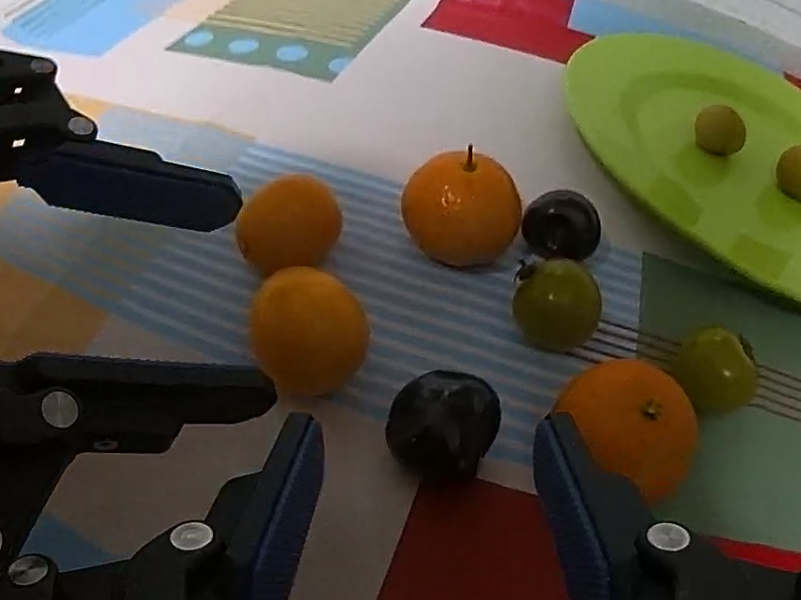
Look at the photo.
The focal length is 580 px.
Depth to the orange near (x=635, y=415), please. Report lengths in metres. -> I'd estimate 0.131m.
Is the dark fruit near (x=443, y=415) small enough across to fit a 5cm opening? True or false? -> true
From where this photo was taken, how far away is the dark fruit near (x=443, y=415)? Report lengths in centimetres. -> I'd estimate 13.6cm.
